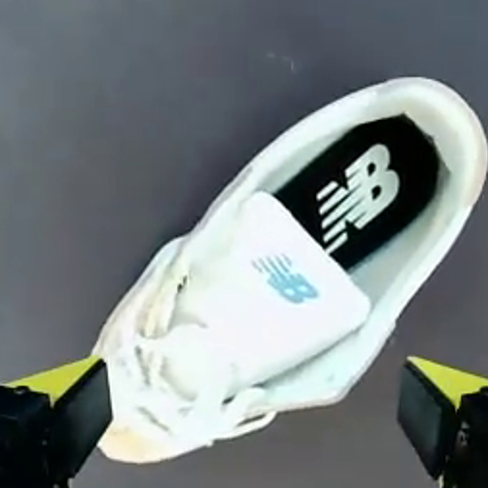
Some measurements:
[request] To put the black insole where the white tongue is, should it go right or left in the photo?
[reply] left
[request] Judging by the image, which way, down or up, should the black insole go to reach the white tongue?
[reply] down
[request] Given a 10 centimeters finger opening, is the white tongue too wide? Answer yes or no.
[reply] no
